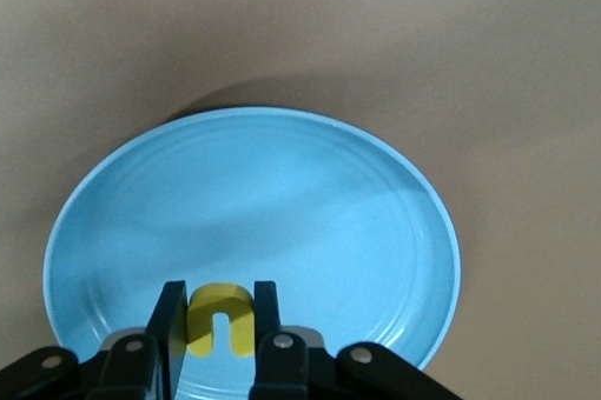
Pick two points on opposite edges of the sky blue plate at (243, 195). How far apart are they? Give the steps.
Actual span: about 18.2 cm
Opposite edges: (53, 230), (456, 240)
Span in the image = sqrt((456 - 53)^2 + (240 - 230)^2) = 403 px
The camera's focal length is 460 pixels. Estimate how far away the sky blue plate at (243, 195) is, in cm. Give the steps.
Depth = focal length * actual span / span in the image = 460 * 18.2 / 403 = 20.8 cm
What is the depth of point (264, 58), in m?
0.201
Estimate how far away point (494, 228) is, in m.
0.236
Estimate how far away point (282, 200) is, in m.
0.223
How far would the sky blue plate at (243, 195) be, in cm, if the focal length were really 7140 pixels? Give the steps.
Depth = focal length * actual span / span in the image = 7140 * 18.2 / 403 = 322.5 cm
